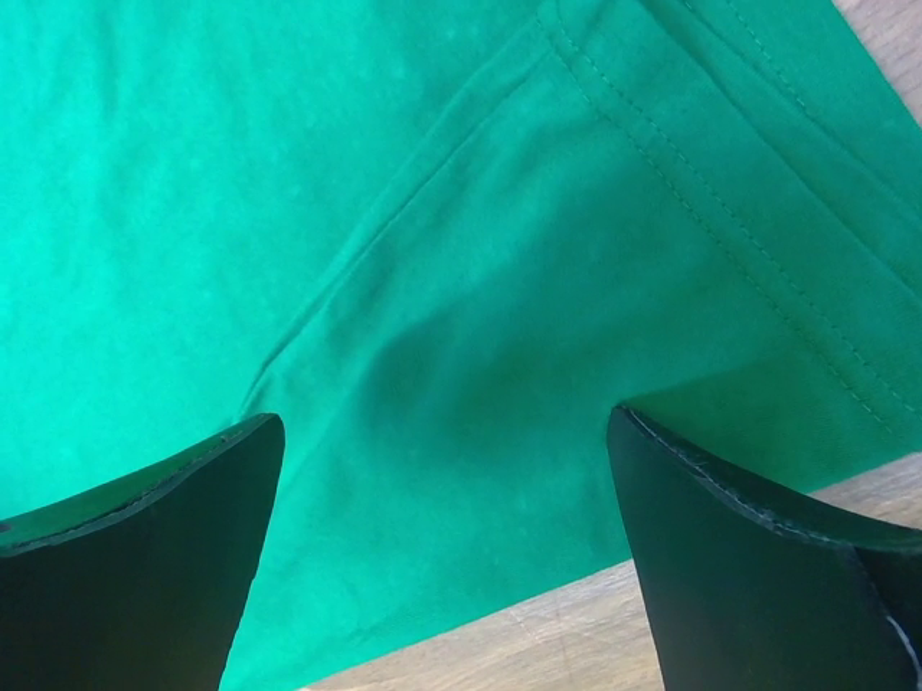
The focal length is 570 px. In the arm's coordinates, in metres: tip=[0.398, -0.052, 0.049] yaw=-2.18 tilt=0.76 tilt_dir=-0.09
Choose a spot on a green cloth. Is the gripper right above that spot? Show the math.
Green cloth: pixel (437, 231)
Spot straight below the gripper: (474, 401)
Gap right in the image ≈ -0.009 m
Gap up in the image ≈ 0.048 m
Image right, in the arm's axes = (cos(yaw), sin(yaw)) = (cos(-2.18), sin(-2.18)) = (-0.572, -0.820)
Image up, in the arm's axes = (-sin(yaw), cos(yaw)) = (0.820, -0.572)
Move = gap right × image right + gap up × image up = -0.009 × (-0.572, -0.820) + 0.048 × (0.820, -0.572) = (0.045, -0.020) m
Goal = tip + move = (0.398, -0.052) + (0.045, -0.020) = (0.443, -0.072) m
Length of the move = √(0.045² + (-0.020)²) = 0.049 m
Lined up (within 0.02 m)? 0.049 ≥ 0.02, so no
